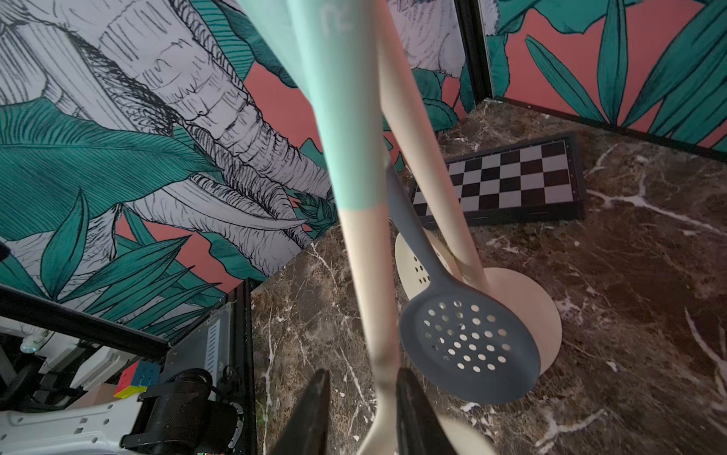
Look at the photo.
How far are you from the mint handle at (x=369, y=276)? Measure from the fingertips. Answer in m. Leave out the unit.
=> 0.04
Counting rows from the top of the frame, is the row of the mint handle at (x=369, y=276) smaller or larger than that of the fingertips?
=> smaller
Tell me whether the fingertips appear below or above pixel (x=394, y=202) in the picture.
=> below
